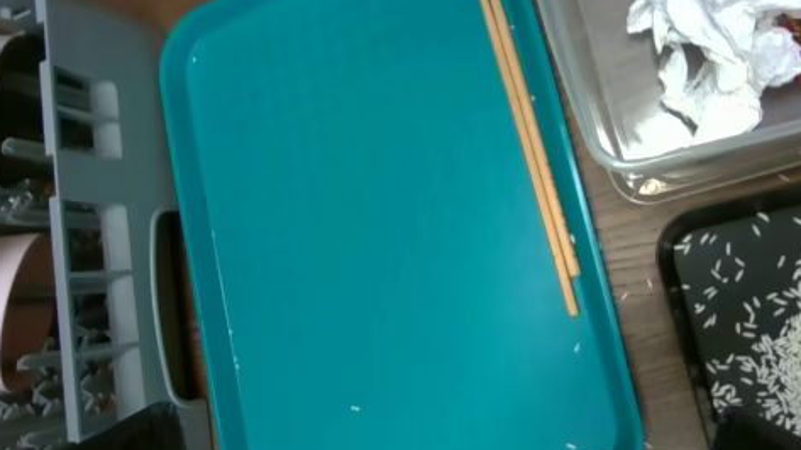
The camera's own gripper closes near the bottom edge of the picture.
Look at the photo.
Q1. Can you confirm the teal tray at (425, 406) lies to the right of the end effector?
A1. no

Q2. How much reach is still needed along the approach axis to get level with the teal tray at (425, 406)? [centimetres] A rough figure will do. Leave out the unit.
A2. 22

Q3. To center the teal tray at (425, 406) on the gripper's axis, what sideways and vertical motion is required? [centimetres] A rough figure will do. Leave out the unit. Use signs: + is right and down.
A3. -1, 19

